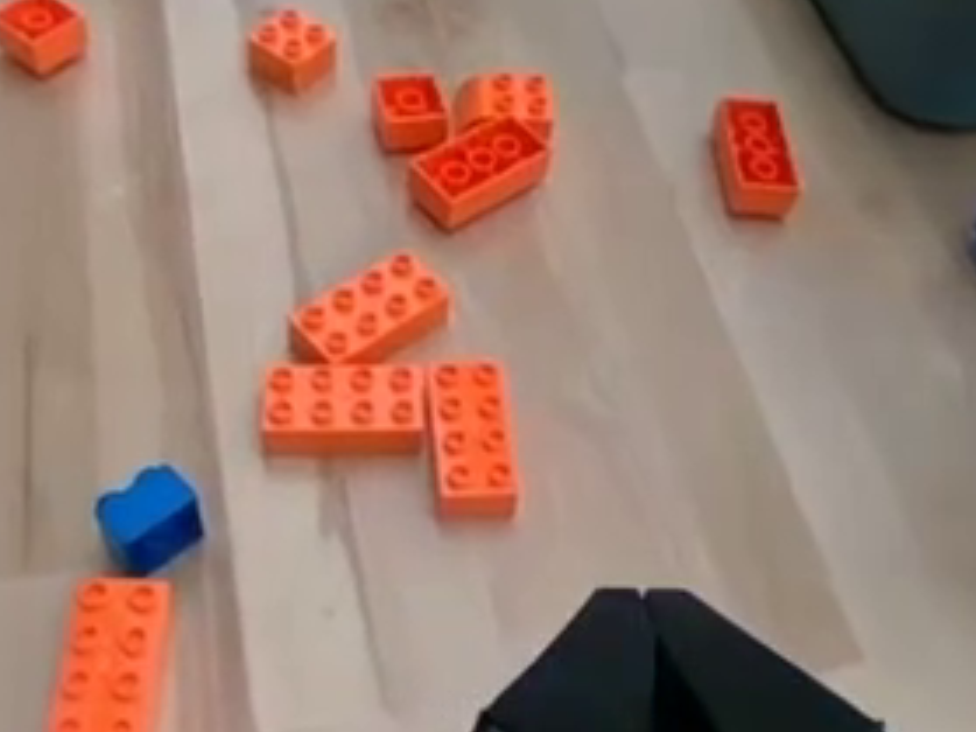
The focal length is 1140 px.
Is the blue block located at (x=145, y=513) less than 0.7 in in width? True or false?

False

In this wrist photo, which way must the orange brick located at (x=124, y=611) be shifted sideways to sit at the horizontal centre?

Right

